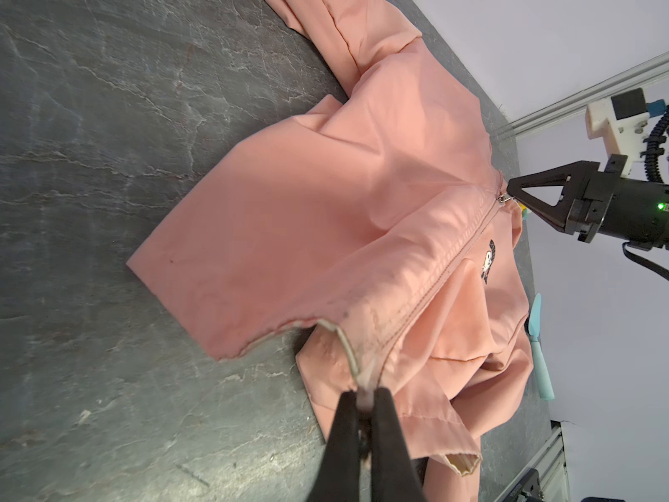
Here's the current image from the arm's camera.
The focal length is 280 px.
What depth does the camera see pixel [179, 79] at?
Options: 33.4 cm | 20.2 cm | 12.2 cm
20.2 cm
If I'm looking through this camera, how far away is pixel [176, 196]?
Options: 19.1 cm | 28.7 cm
19.1 cm
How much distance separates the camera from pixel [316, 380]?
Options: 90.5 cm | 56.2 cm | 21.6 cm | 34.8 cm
21.6 cm
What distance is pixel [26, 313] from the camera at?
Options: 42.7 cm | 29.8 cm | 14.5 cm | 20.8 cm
14.5 cm
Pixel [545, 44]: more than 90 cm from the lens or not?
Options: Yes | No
No
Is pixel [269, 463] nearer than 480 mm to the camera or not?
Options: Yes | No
Yes
